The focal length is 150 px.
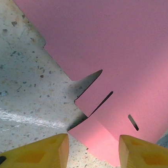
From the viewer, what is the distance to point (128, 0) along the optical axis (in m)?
0.12

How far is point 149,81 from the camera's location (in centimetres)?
17.3

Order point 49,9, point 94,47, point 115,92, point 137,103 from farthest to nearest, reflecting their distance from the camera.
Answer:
point 137,103 > point 115,92 > point 94,47 > point 49,9

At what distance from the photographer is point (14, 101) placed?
112 mm

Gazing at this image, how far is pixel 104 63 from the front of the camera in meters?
0.13

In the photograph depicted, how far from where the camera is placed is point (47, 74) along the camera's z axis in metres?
0.12

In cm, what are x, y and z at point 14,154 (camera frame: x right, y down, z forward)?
(-3.0, 3.1, 6.6)

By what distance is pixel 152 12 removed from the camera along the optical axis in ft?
0.45

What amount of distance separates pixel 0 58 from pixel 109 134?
0.14 meters

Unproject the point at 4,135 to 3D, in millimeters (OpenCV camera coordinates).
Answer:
(-61, 39, 118)

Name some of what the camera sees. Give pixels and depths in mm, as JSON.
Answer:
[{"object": "paper box", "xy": [99, 135], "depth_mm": 171}]

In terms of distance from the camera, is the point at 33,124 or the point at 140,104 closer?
the point at 33,124

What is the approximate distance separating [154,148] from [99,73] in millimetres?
79

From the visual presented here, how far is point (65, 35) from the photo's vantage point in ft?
0.36

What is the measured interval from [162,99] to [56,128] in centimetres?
15.0

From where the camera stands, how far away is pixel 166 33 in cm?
15.6

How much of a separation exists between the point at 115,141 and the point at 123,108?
0.05 meters

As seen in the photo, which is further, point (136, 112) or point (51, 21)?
point (136, 112)
